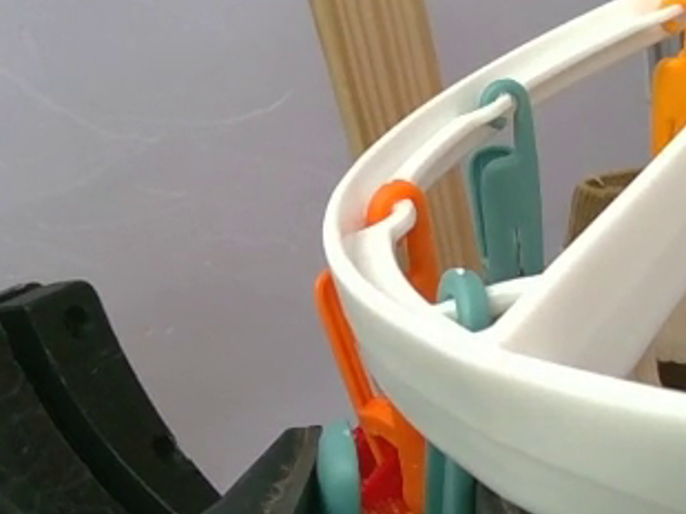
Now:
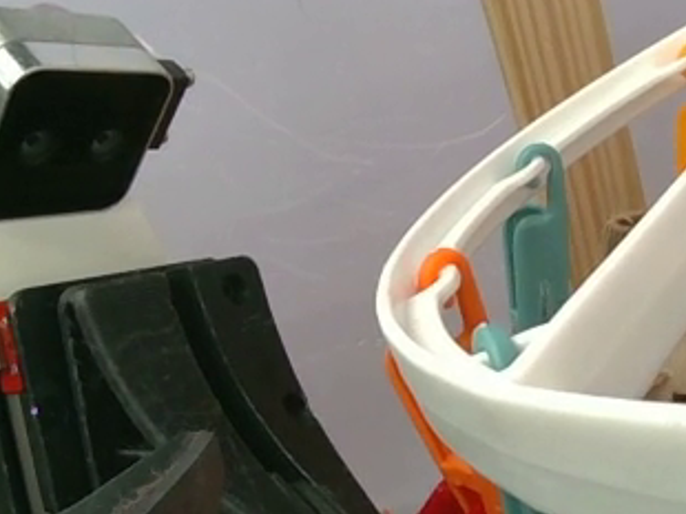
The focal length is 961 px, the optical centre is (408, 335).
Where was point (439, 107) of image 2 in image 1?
[226, 82]
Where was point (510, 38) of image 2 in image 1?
[329, 3]
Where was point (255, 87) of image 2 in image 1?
[23, 58]
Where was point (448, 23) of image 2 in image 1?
out of view
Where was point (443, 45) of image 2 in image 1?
[229, 17]
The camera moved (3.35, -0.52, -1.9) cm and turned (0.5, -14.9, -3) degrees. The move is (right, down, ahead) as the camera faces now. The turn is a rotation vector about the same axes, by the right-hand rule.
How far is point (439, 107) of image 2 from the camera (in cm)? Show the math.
In image 1: (226, 82)
Lens distortion: small
Corrected for the turn = (226, 82) rotated by (-0.5, 14.9, 3) degrees = (491, 92)
Parallax in x = 491 - 439 = 52 px
Pixels from centre = 491 - 408 = 83 px
Depth = (focal length · move right - pixels from centre · move ahead) / parallax = (961 · 3.35 - 83 · (-1.9)) / 52 = (3219.35 - (-157.7)) / 52 = 3377.05 / 52 = 64.9 cm
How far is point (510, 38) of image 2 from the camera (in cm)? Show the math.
In image 1: (329, 3)
Lens distortion: small
Corrected for the turn = (329, 3) rotated by (-0.5, 14.9, 3) degrees = (598, 10)
Parallax in x = 598 - 510 = 88 px
Pixels from centre = 598 - 408 = 190 px
Depth = (focal length · move right - pixels from centre · move ahead) / parallax = (961 · 3.35 - 190 · (-1.9)) / 88 = (3219.35 - (-361)) / 88 = 3580.35 / 88 = 40.7 cm
